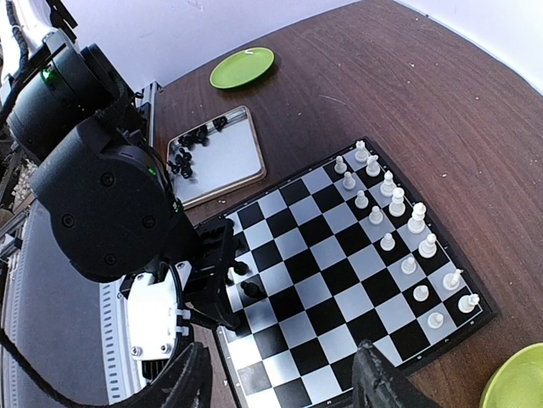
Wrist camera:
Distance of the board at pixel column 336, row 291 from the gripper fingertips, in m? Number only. 0.207
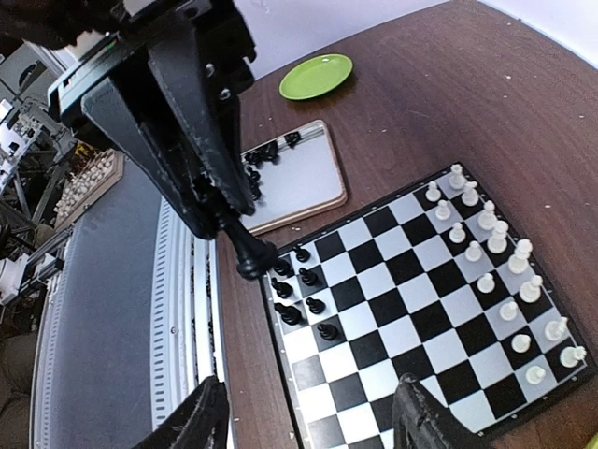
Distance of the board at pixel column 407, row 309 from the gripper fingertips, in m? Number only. 0.215
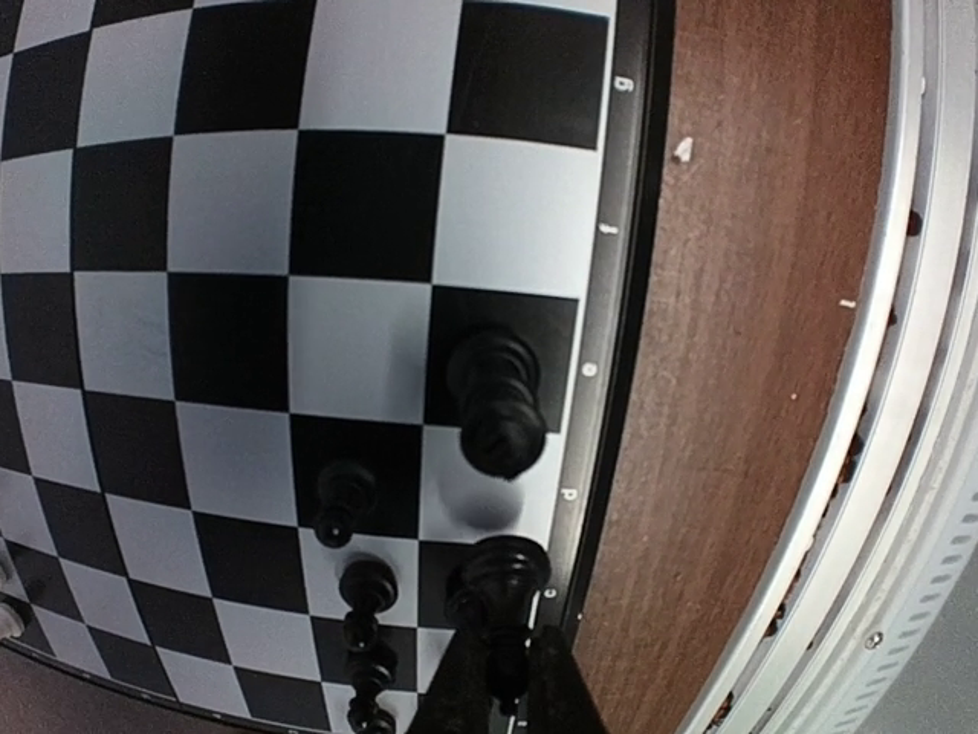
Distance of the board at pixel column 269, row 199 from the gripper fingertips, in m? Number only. 0.105
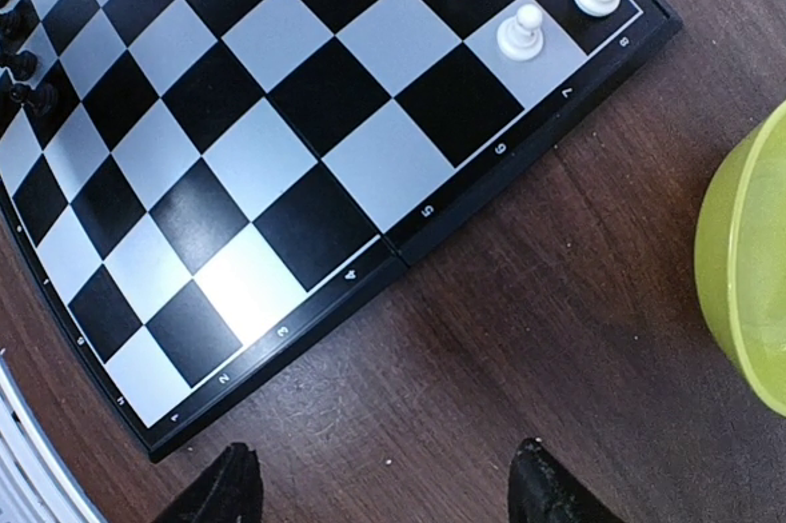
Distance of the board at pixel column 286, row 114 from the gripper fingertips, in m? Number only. 0.115
